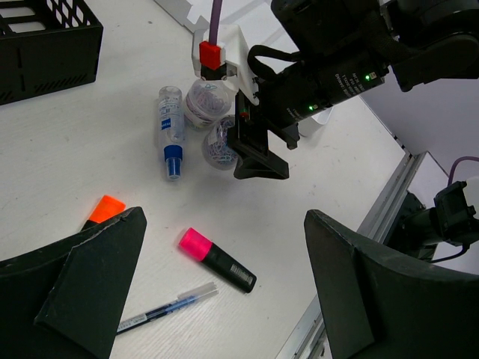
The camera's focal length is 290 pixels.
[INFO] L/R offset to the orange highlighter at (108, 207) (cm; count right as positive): -12.6
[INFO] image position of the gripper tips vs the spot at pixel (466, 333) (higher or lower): higher
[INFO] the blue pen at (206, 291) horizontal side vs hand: left
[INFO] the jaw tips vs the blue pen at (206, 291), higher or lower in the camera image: higher
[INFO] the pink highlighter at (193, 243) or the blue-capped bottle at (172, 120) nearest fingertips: pink highlighter
